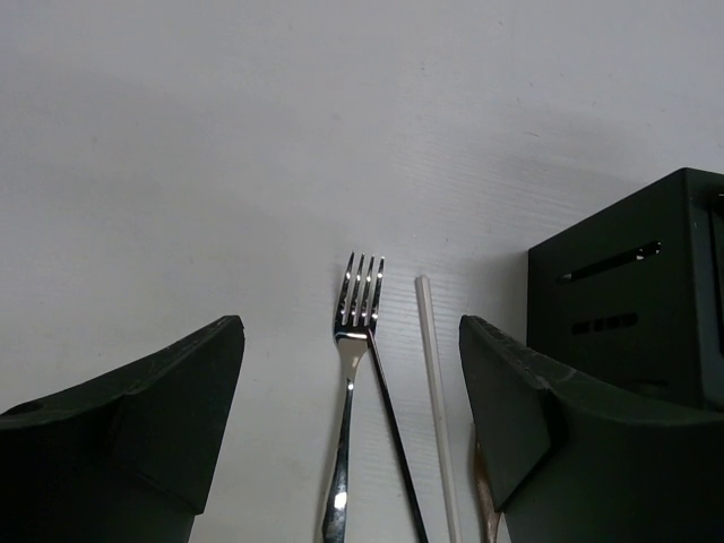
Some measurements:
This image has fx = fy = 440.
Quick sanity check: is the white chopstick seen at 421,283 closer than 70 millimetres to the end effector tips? Nope
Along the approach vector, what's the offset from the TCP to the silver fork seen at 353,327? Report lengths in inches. 2.7
